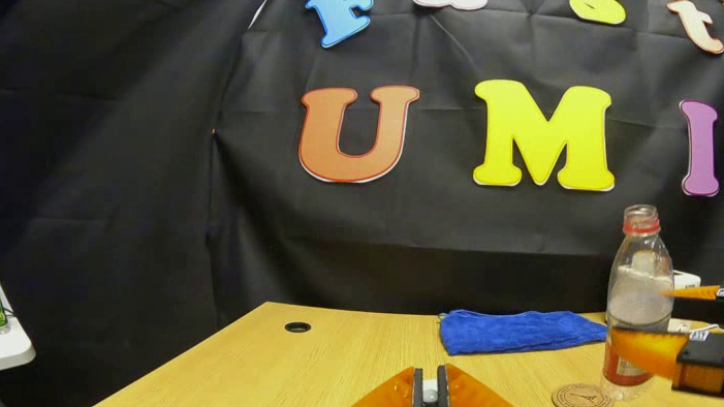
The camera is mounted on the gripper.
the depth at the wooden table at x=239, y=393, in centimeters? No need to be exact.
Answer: I'd estimate 32 centimeters.
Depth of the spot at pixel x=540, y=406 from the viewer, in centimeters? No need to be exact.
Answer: The spot at pixel x=540, y=406 sits about 28 centimeters away.
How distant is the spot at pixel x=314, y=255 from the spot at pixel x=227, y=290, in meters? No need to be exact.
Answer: approx 0.27 meters
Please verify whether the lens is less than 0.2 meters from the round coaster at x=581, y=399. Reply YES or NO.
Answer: NO
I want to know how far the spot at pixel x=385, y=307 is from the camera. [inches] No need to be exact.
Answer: I'd estimate 27 inches.
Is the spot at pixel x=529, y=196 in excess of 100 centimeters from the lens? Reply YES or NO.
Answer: NO
